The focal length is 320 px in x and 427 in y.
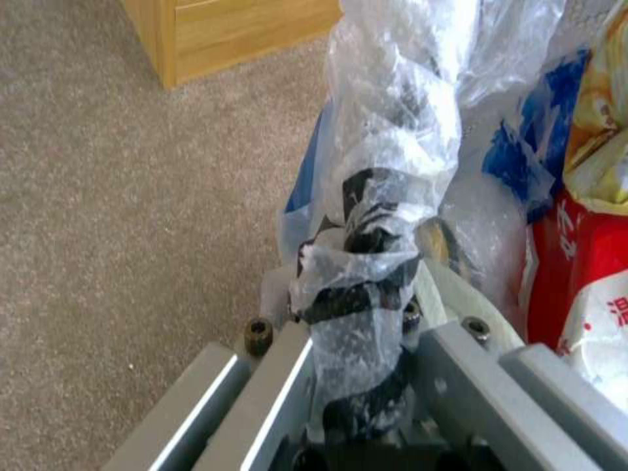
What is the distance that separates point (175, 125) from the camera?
40.3 cm

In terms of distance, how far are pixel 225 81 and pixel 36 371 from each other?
1.096 feet

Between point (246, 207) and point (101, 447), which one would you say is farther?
point (246, 207)

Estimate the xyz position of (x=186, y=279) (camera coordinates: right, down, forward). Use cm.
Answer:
(-13.8, 3.4, 34.6)

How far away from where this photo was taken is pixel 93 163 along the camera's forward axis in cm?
35.2

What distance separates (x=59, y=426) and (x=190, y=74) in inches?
13.10

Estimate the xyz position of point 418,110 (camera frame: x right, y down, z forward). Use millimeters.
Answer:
(36, -32, 108)

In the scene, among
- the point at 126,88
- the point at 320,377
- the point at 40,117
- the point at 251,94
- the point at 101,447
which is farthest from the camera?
the point at 251,94

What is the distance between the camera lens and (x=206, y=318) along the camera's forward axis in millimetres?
340

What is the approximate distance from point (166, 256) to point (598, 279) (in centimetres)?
35.3

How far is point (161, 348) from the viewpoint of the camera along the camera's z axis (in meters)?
0.315

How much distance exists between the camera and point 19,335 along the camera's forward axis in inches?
11.05

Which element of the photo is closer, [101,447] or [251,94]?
[101,447]

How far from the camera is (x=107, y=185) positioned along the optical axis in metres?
0.349

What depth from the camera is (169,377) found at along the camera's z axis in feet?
1.015

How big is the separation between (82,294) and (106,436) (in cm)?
10.4

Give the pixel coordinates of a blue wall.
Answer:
(304,176)

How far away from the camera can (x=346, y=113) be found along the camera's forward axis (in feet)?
0.387
